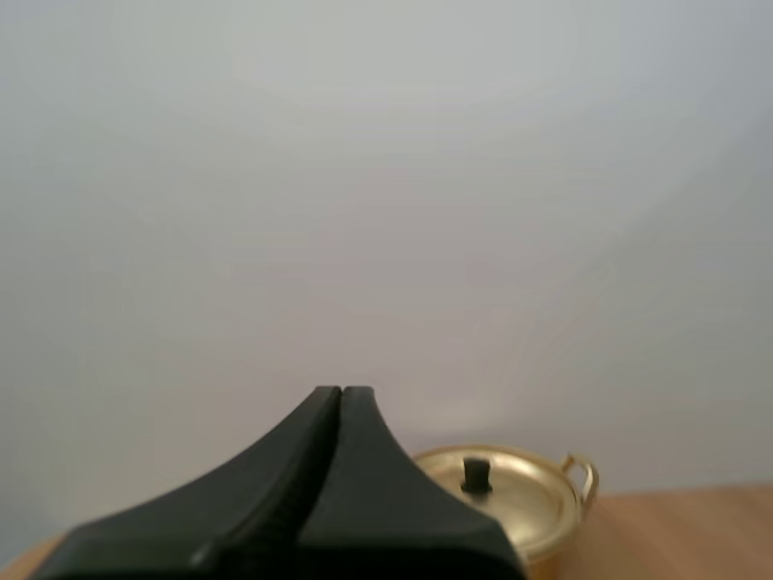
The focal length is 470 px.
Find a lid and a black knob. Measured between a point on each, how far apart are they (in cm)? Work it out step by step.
Lid: pixel (516, 486), depth ≈ 41.9 cm
Black knob: pixel (476, 483), depth ≈ 40.1 cm
Difference in the image plane ≈ 4.0 cm
Depth difference = 41.9 - 40.1 = 1.8 cm
Straight-line distance = √(difference in the image plane² + depth difference²) = √(4.0² + 1.8²) = 4.4 cm
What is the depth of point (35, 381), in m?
0.484
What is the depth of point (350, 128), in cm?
45.6
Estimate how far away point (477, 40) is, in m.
0.446
